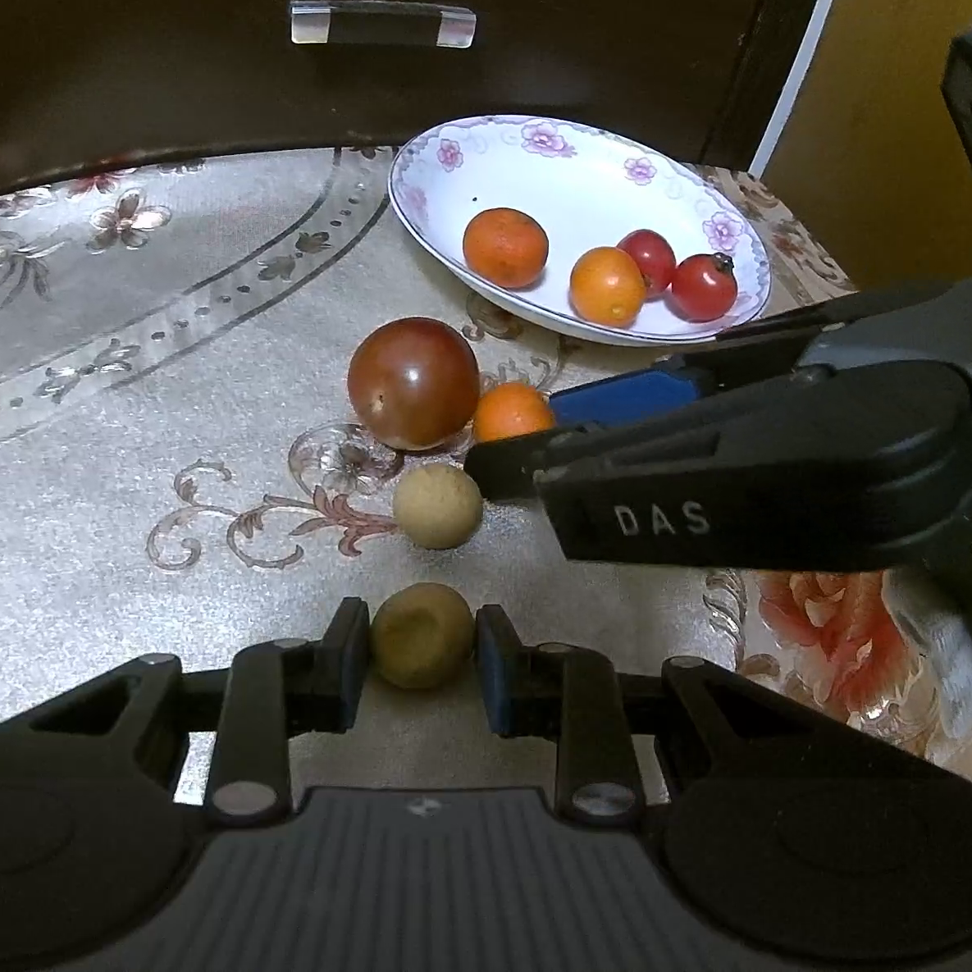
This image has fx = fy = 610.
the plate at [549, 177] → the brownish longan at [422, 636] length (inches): 10.5
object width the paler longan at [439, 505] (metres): 0.027
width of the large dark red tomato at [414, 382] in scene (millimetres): 41
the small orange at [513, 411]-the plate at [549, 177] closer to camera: small orange
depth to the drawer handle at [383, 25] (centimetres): 23.4
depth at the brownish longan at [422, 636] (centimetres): 14.1
